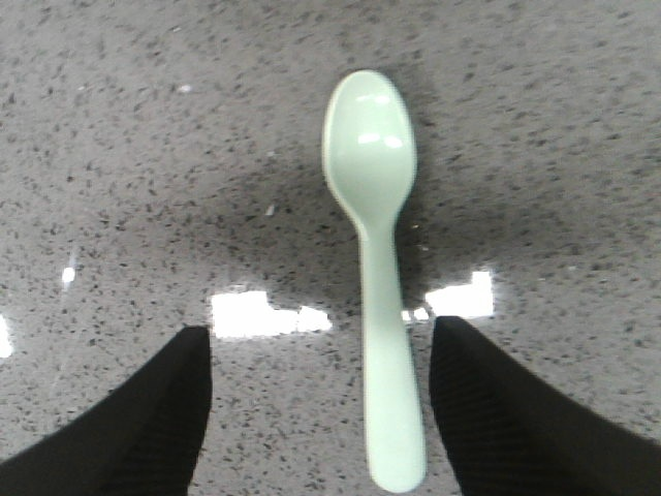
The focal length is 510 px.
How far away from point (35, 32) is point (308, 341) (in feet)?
0.543

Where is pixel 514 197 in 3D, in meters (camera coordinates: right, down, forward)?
(0.075, -0.011, 0.197)

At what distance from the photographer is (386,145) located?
0.623 ft

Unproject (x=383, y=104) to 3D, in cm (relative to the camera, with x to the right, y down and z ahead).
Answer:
(2.4, -4.5, 18.8)

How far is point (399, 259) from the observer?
0.666 ft

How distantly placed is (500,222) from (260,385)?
116 mm

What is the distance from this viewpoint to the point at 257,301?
0.209m

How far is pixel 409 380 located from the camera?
0.663 ft

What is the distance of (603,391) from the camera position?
0.201m

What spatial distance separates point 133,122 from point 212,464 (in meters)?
0.145

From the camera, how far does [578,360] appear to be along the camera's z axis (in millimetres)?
201

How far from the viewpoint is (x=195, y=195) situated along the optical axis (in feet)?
0.678

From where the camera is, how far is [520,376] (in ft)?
0.299

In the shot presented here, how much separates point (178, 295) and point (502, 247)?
0.429 ft

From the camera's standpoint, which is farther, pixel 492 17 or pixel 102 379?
pixel 102 379

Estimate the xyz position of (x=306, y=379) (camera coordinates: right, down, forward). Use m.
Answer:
(-0.005, 0.062, 0.210)

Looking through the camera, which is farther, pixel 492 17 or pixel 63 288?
pixel 63 288

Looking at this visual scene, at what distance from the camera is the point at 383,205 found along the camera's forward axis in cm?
19.2

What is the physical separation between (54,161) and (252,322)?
0.104 metres

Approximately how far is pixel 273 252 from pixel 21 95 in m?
0.120
